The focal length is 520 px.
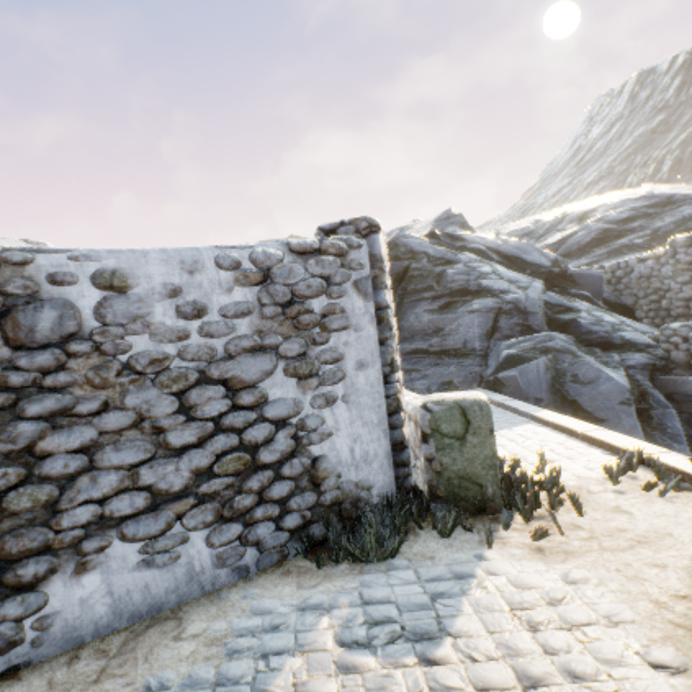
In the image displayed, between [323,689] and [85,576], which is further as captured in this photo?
[85,576]

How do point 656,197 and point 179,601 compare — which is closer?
point 179,601

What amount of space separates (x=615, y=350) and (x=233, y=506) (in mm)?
11756

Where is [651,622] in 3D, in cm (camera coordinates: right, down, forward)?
(190, 174, 364)

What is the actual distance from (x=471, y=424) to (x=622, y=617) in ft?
7.06

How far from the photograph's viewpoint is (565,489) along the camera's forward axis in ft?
19.1

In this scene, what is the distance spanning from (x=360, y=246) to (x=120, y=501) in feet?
11.1

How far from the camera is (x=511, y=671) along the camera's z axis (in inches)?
127

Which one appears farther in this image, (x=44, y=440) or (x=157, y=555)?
(x=157, y=555)

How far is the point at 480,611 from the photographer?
12.7 ft

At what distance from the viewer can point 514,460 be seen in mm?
7084

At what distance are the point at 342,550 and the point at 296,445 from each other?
3.29ft

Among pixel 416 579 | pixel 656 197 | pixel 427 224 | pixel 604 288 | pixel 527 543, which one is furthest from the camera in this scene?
pixel 656 197

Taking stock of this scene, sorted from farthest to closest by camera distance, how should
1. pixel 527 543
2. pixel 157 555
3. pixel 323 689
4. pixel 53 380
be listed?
1. pixel 527 543
2. pixel 157 555
3. pixel 53 380
4. pixel 323 689

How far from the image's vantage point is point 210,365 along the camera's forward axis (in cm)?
443

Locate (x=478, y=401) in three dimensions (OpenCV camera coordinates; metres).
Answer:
(1.31, 0.56, 5.59)

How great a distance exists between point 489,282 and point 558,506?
9.54 m

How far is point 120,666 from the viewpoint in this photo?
340cm

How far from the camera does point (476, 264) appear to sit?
1541 cm

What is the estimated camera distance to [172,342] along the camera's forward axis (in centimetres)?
422

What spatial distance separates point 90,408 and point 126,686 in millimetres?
1851

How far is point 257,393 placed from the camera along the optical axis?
4.72 m

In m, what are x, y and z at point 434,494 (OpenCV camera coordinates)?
(0.89, 1.56, 5.69)
